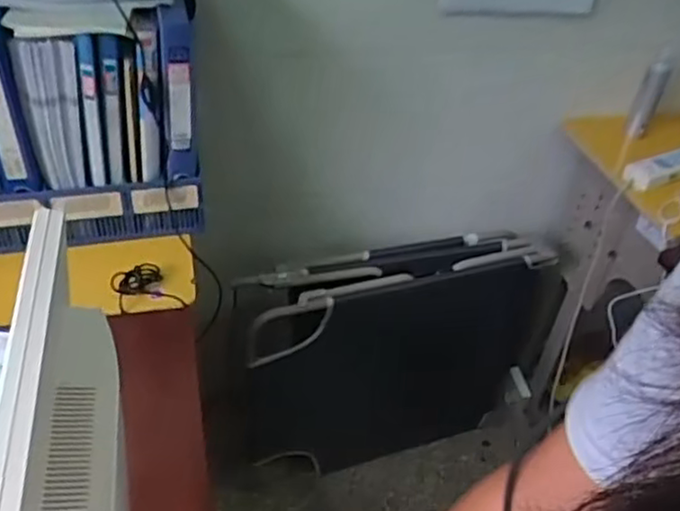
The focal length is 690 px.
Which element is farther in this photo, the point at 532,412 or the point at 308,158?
the point at 532,412

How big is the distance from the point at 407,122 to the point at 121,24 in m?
0.77

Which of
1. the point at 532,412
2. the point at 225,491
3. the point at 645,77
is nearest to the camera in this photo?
the point at 645,77

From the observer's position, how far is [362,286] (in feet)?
4.33

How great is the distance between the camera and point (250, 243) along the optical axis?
1511mm

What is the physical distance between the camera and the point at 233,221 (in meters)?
1.41

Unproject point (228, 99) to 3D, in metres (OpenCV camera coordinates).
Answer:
(-0.208, -0.290, 1.274)

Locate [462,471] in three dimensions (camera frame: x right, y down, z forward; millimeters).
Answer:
(303, 534, 1693)

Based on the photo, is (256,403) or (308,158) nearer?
(308,158)

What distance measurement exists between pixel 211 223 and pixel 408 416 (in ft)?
2.52

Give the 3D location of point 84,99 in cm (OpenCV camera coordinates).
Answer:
(-32.9, -20.1, 88.2)

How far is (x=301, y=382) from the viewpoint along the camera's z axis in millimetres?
1641

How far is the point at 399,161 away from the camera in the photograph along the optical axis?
159.3cm

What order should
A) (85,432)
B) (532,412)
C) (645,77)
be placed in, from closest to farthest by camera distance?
(85,432) < (645,77) < (532,412)

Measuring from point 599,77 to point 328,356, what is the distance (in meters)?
0.88

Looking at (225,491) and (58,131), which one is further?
(225,491)

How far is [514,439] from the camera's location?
5.677 feet

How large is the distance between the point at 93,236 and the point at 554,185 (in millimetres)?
1220

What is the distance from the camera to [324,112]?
137.2 centimetres

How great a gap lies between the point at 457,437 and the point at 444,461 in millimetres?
90

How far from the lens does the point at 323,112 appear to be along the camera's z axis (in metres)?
1.37

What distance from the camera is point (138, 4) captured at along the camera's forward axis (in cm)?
87.7

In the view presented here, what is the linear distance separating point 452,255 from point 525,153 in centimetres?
45.1
